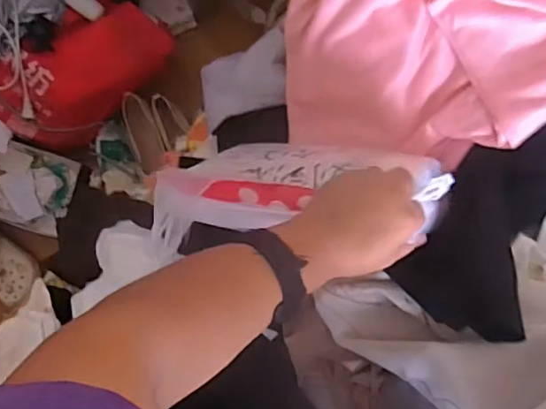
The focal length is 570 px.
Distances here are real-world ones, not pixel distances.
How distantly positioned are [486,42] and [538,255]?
0.659 feet

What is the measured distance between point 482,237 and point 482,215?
20 mm

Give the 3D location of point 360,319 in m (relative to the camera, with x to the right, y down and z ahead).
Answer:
(0.090, 0.122, 0.594)

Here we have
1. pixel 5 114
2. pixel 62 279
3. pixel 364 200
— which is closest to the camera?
pixel 364 200

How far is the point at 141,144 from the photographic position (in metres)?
1.163

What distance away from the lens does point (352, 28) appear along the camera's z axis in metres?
0.587

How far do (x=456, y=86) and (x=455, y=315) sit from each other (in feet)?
0.718

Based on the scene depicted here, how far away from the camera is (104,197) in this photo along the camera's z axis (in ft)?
2.442

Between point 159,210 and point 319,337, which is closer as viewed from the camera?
point 159,210

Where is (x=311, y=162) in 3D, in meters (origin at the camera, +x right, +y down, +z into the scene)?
(0.035, -0.038, 0.553)

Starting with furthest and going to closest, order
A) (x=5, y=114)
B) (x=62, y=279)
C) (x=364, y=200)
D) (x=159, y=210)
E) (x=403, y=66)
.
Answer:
(x=5, y=114) > (x=62, y=279) > (x=403, y=66) > (x=159, y=210) > (x=364, y=200)

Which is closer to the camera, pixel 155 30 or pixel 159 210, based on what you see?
pixel 159 210

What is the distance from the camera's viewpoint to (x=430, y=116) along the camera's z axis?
1.929 ft

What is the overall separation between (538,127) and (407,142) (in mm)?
118

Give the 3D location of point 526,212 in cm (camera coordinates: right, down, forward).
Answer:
(23.6, 1.0, 55.7)

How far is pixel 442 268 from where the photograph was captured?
544 millimetres

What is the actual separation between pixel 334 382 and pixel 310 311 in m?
0.094

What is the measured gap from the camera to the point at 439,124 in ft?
1.901

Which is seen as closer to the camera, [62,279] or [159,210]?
[159,210]

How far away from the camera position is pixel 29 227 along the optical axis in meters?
1.141

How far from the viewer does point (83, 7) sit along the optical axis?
106.7 centimetres

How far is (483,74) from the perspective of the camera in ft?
1.816

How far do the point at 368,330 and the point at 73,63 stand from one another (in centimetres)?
78.9
